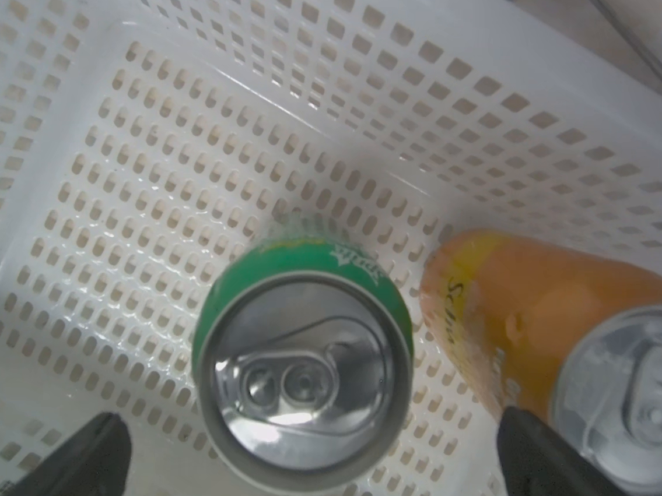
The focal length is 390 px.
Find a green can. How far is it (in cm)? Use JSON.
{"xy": [301, 365], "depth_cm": 10.4}
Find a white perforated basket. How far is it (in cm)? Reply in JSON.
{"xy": [107, 49], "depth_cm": 20.2}
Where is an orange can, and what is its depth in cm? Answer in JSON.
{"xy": [515, 297], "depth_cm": 13.2}
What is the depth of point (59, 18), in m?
0.169
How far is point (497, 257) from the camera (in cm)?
15.8
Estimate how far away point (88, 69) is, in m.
0.195
